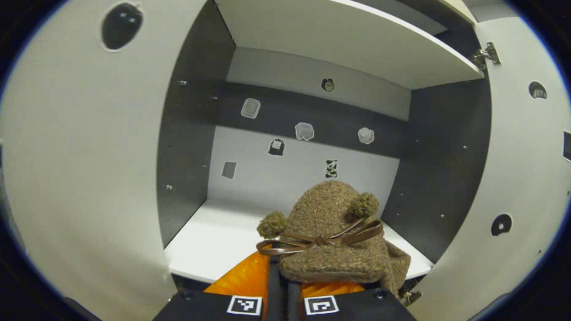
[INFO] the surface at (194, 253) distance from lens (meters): 0.265
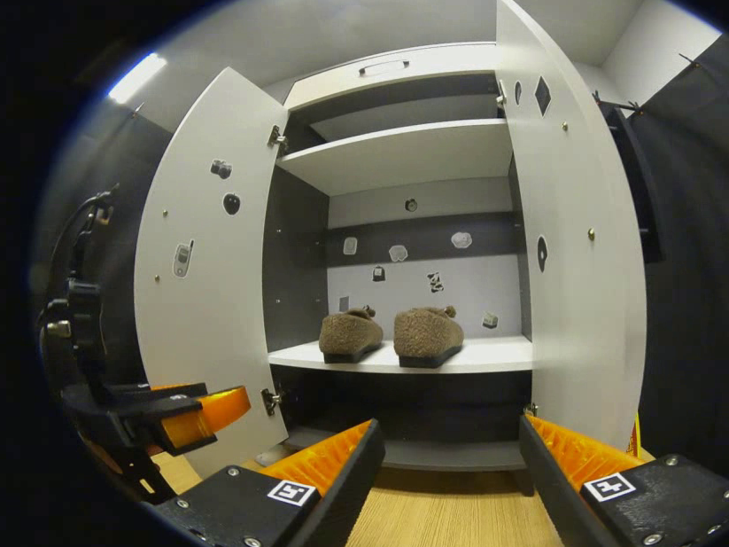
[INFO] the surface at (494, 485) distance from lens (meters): 0.374
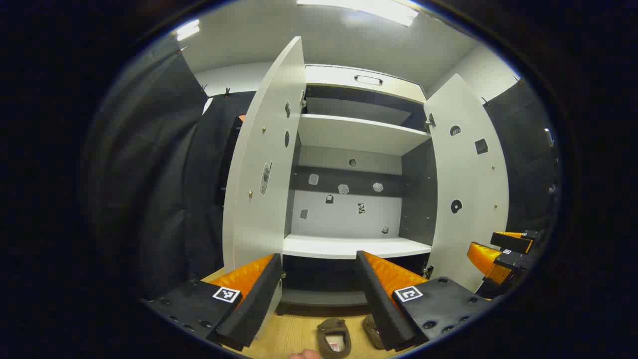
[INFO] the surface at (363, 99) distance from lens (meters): 0.568
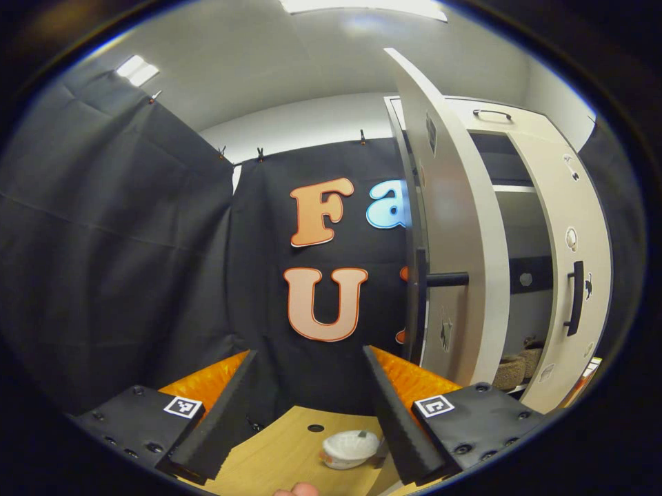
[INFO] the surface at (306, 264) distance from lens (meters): 0.867
